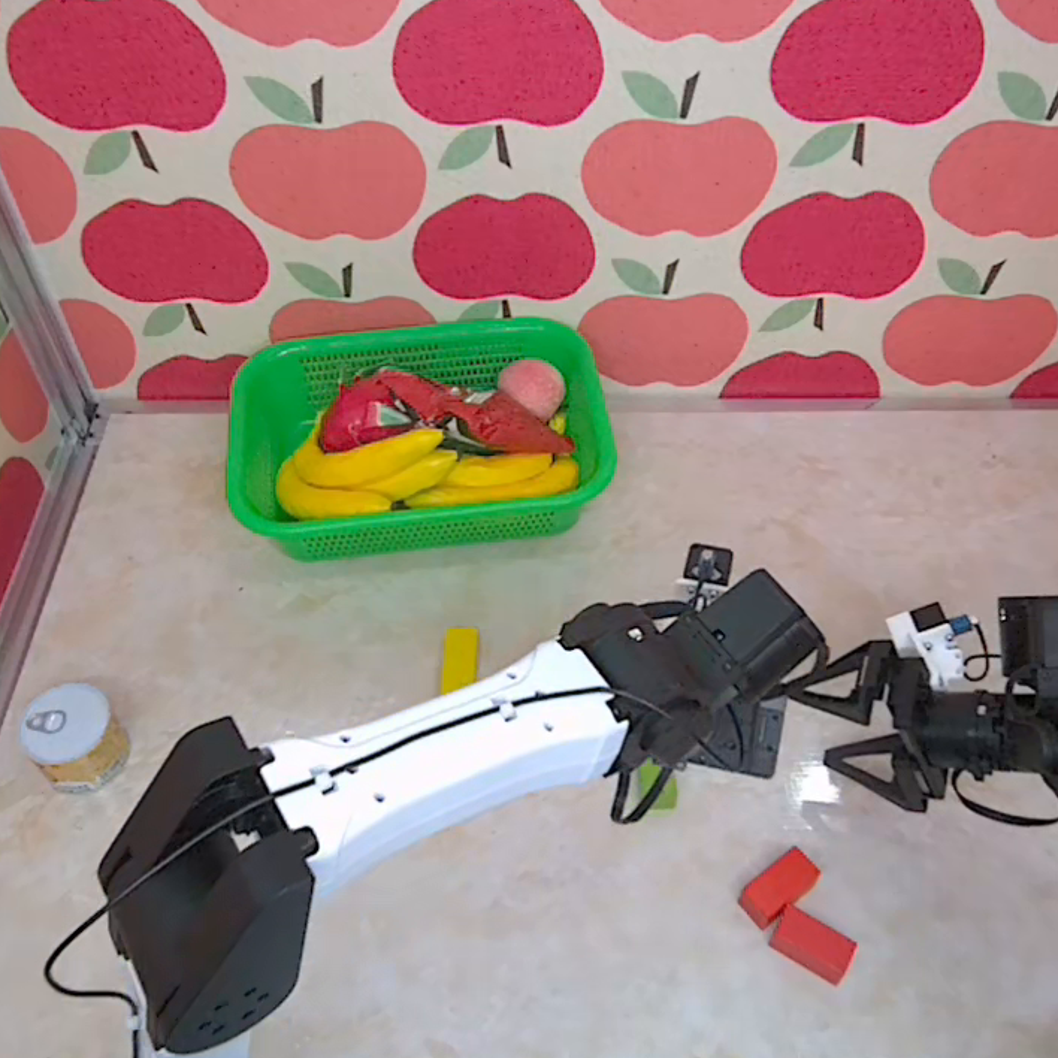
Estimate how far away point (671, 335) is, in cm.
120.8
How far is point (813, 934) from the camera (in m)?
0.850
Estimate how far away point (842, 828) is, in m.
0.932
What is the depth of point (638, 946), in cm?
86.6
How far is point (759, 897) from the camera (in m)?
0.871
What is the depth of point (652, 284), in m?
1.162
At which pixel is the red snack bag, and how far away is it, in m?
(393, 405), 1.100 m
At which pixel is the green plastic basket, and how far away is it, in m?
(284, 380), 1.153 m
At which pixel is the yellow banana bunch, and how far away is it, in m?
(387, 474), 1.064 m
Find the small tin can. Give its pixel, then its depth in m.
(70, 731), 0.918 m
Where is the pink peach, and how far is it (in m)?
(538, 383), 1.156 m
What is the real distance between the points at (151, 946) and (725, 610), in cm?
34.5
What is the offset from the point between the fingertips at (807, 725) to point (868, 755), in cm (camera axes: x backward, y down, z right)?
-1.3, 2.7, 5.4
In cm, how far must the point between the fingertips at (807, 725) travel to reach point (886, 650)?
10.5
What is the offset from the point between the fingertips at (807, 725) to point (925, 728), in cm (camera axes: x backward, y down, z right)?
8.0, -1.3, 6.8
